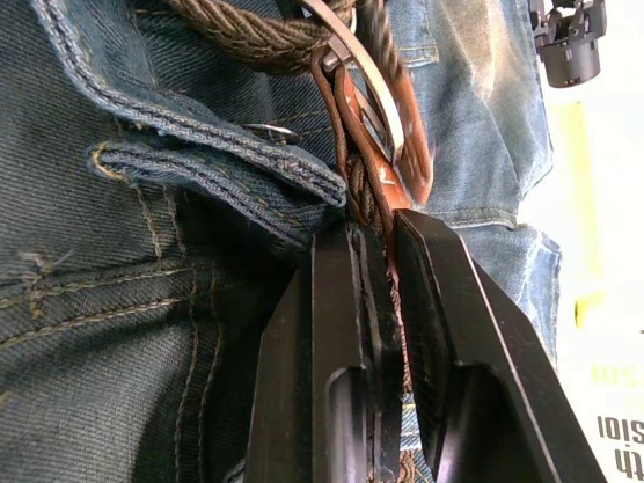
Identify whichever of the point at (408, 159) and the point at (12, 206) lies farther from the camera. The point at (408, 159), I'd say.
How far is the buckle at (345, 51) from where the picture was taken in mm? It's 93 mm away.
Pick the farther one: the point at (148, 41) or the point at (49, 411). It's the point at (148, 41).
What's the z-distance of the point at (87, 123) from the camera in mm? It's roughly 81 mm from the lens.
